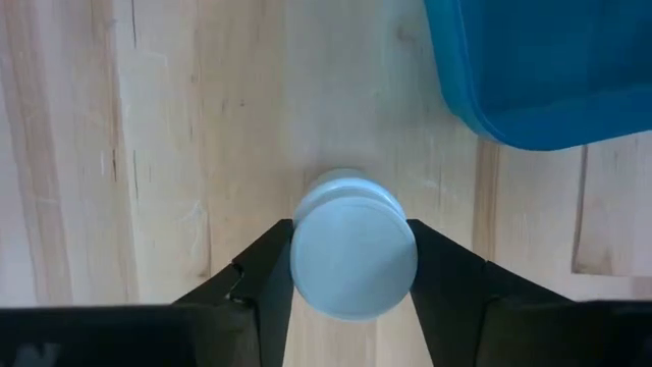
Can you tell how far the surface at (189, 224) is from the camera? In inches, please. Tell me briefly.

The surface at (189, 224) appears at a camera distance of 7.0 inches.

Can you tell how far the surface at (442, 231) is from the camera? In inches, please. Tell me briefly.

The surface at (442, 231) appears at a camera distance of 6.2 inches.

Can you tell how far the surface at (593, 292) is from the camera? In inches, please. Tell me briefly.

The surface at (593, 292) appears at a camera distance of 5.9 inches.

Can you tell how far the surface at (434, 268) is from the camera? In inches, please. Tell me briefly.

The surface at (434, 268) appears at a camera distance of 3.2 inches.

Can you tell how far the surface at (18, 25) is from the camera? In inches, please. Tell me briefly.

The surface at (18, 25) appears at a camera distance of 7.0 inches.

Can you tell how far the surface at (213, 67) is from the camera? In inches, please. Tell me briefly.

The surface at (213, 67) appears at a camera distance of 6.5 inches.

